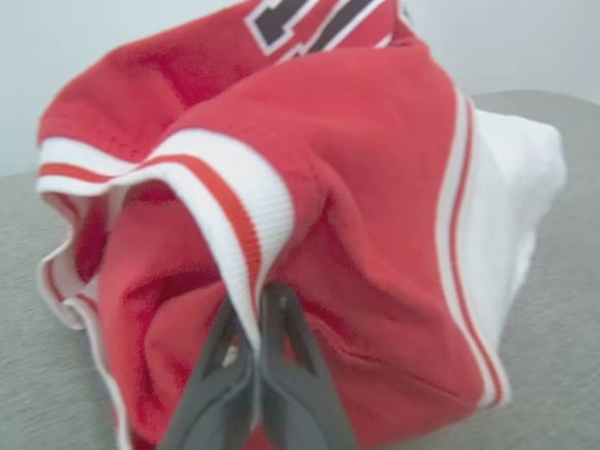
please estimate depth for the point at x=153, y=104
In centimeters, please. 14.9 centimeters
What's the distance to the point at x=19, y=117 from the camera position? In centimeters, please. 46.7 centimeters
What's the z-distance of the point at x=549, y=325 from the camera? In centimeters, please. 24.4 centimeters
